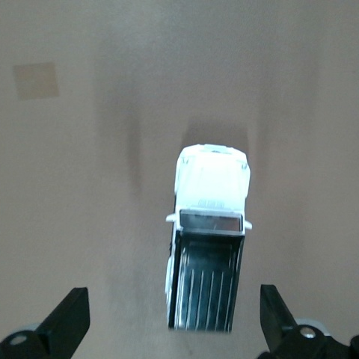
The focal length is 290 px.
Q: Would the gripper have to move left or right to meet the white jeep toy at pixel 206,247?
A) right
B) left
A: A
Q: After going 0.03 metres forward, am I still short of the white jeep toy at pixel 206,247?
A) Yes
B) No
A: B
